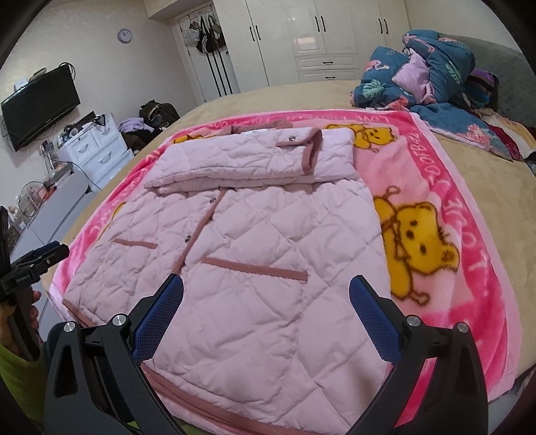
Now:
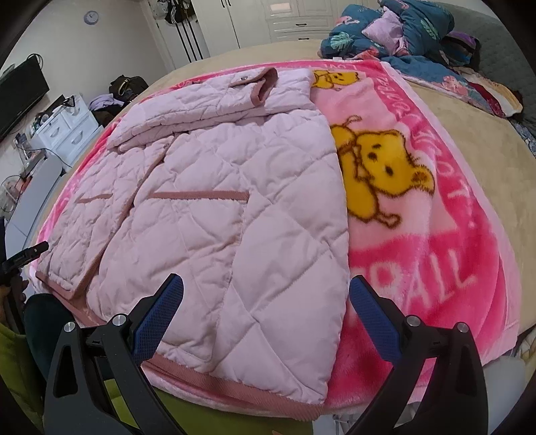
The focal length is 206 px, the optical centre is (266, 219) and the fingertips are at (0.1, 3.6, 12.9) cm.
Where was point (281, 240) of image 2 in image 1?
[341, 324]
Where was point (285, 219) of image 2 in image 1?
[342, 304]
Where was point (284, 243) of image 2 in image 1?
[343, 326]
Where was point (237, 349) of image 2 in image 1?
[301, 406]
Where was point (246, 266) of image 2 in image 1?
[312, 344]
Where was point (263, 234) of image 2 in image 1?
[325, 317]
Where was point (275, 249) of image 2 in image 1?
[336, 332]
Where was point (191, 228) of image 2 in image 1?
[256, 304]
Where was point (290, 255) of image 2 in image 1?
[348, 337]
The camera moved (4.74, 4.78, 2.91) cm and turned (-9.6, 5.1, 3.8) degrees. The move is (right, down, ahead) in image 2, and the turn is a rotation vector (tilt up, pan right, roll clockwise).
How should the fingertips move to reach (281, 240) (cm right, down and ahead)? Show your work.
Same point in image 1: (341, 324)
Lens distortion: too large to triangulate
Depth by eye: about 15.4 cm
Right of the camera = (x - centre x) * depth / focal length = (281 - 266) * 15.4 / 206 = 1.1 cm
Down from the camera = (y - centre y) * depth / focal length = (240 - 219) * 15.4 / 206 = 1.6 cm
Offset = (right, down, depth) - fingertips = (1.1, 1.6, 15.4) - (0.1, 3.6, 12.9) = (1.0, -2.0, 2.5) cm
Between the fingers? no
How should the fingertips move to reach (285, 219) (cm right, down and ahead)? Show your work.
Same point in image 1: (342, 304)
Lens distortion: too large to triangulate
Depth by eye: about 17.1 cm
Right of the camera = (x - centre x) * depth / focal length = (285 - 266) * 17.1 / 206 = 1.6 cm
Down from the camera = (y - centre y) * depth / focal length = (219 - 219) * 17.1 / 206 = 0.0 cm
Offset = (right, down, depth) - fingertips = (1.6, 0.0, 17.1) - (0.1, 3.6, 12.9) = (1.5, -3.6, 4.2) cm
Between the fingers? no
